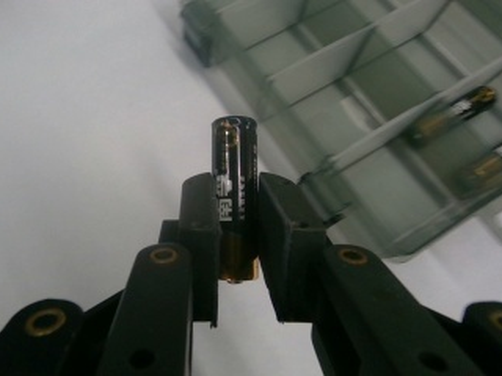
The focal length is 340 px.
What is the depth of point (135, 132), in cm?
20.2
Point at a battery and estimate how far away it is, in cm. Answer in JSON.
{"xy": [234, 129], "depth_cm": 10.2}
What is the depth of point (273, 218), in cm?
8.5
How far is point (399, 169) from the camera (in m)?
0.187
